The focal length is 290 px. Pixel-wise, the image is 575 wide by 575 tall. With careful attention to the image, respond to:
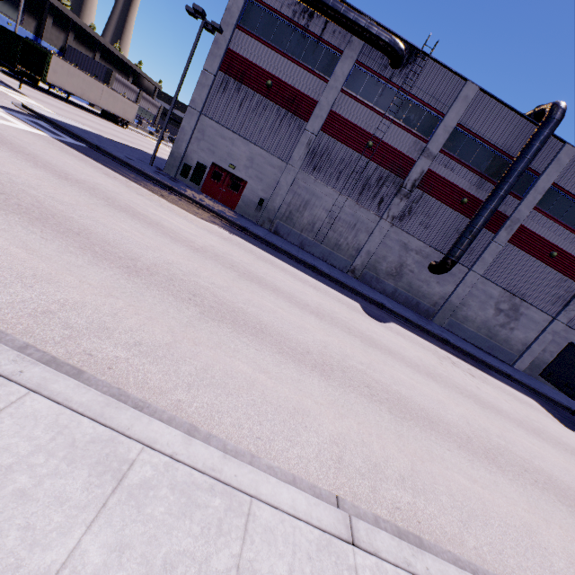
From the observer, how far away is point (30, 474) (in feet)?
7.59

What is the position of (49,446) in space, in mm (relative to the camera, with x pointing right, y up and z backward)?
(-2105, -1413, -2547)

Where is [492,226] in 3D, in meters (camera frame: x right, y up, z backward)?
(15.20, 4.49, -21.28)

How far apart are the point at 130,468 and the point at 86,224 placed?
23.0 feet

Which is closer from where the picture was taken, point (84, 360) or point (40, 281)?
point (84, 360)

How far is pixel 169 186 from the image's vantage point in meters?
17.5

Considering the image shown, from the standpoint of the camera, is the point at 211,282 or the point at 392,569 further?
the point at 211,282

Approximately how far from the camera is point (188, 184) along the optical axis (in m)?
21.9

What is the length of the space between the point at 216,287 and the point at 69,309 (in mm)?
3976

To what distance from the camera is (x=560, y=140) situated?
1947cm

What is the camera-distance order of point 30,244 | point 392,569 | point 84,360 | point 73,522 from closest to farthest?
point 73,522, point 392,569, point 84,360, point 30,244

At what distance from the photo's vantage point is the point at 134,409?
3.25 metres

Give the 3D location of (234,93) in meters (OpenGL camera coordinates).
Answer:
(-3.67, 13.53, -20.09)

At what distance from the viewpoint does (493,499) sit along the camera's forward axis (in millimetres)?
5816

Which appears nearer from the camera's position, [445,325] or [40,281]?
[40,281]

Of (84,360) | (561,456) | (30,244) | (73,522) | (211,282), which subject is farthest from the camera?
(561,456)

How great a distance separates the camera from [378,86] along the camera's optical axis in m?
19.5

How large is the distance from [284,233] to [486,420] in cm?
1689

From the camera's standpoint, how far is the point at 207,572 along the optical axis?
7.65 ft

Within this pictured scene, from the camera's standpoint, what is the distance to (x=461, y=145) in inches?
792

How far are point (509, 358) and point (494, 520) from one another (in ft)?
78.3

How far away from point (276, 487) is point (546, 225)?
88.3ft

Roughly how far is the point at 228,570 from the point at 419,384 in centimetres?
863
